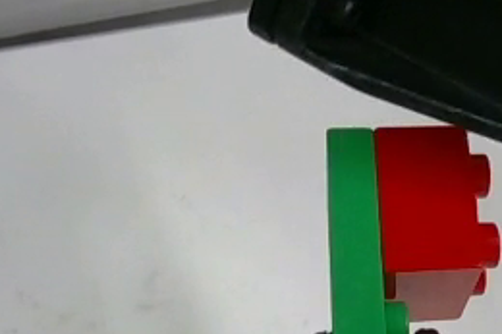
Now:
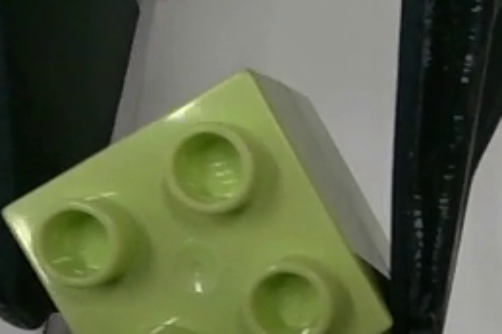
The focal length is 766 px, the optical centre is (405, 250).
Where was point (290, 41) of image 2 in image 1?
[24, 147]
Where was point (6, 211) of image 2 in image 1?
moved
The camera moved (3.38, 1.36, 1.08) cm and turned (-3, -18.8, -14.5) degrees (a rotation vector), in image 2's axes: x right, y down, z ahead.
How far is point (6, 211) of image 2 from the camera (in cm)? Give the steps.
Same point in image 1: it moved, so can't triangulate
Estimated depth ≈ 8.2 cm
